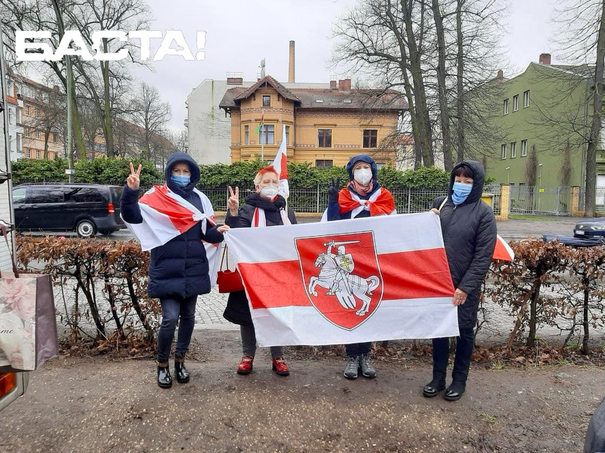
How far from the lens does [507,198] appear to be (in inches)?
1046

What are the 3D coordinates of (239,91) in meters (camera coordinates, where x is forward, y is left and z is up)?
(49.16, 7.10, 15.18)

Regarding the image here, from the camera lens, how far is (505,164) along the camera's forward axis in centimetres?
4403

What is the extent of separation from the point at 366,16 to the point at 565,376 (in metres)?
27.0

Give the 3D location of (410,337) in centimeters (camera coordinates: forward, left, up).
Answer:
(374, -92, -95)

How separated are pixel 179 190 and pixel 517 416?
10.6ft

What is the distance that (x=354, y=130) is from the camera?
151 ft

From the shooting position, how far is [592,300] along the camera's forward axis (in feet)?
14.5

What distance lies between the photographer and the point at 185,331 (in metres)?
3.72

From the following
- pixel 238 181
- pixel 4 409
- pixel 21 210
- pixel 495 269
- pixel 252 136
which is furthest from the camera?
pixel 252 136

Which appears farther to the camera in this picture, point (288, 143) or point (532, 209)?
point (288, 143)

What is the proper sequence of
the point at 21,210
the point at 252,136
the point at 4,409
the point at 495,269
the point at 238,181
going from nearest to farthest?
1. the point at 4,409
2. the point at 495,269
3. the point at 21,210
4. the point at 238,181
5. the point at 252,136

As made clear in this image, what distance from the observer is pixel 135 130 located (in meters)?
48.0

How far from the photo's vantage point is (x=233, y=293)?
4.00 metres

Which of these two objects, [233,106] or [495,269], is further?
[233,106]

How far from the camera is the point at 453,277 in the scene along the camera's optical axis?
11.8 feet

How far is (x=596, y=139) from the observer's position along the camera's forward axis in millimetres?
28172

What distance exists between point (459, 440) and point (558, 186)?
33822mm

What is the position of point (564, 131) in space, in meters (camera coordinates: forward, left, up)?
(31.39, -18.83, 6.84)

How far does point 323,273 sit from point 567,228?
22767 mm

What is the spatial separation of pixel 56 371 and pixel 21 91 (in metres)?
34.4

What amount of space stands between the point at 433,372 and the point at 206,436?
6.41 feet
